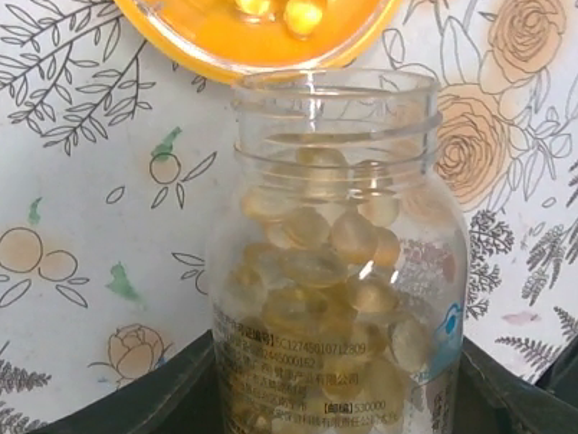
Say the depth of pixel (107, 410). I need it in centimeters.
Somewhere near 8.9 centimeters.
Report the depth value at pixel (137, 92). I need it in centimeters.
I'd say 14.7 centimeters.
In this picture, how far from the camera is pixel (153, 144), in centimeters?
Approximately 15.3 centimeters.
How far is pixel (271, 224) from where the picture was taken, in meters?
Its depth is about 0.096 meters.
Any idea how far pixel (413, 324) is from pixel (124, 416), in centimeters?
About 4.9 centimeters.
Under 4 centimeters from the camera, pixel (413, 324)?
No.
